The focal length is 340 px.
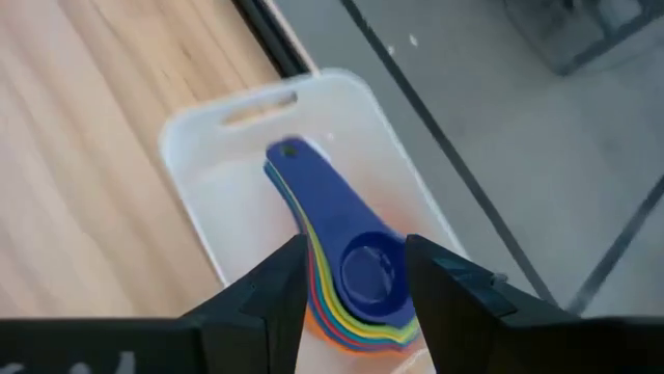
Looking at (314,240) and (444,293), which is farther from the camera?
(314,240)

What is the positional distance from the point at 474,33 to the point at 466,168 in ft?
3.061

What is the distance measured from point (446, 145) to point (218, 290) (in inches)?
60.47

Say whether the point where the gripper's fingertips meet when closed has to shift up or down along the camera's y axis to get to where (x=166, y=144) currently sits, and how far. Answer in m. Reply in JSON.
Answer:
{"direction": "up", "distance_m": 0.041}

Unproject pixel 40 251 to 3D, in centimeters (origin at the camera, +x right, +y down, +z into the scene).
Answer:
(-17.2, 3.8, 19.9)

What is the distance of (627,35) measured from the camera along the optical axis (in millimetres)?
2529

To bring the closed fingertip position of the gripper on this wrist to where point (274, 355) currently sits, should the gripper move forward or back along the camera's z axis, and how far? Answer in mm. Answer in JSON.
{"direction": "back", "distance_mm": 45}

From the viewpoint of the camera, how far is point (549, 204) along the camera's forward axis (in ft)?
5.746

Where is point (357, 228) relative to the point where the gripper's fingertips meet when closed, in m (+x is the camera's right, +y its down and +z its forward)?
(0.007, 0.004, 0.088)

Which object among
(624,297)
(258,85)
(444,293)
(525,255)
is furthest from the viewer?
(624,297)

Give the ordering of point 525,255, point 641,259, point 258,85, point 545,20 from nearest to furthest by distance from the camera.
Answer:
point 258,85, point 525,255, point 641,259, point 545,20

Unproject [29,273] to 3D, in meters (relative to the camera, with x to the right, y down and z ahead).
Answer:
(-0.174, 0.049, 0.194)

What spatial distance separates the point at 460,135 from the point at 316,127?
1.585 m

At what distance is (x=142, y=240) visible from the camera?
221 millimetres

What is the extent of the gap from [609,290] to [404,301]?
6.980 feet

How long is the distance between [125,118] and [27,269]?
11.2 centimetres

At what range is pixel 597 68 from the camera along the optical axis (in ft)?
7.827

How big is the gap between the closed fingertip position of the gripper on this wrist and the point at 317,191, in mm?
94

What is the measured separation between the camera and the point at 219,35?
291 millimetres

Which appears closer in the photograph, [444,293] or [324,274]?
[444,293]

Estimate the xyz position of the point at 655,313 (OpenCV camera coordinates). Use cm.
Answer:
(176.6, 66.8, 179.7)

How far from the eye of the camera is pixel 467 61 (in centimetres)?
186.9

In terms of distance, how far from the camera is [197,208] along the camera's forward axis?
0.780 ft

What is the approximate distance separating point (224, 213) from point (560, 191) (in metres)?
2.075

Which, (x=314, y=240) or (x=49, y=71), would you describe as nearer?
(x=314, y=240)

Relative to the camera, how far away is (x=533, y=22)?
227.6 cm

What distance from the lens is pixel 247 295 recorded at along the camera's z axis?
0.214ft
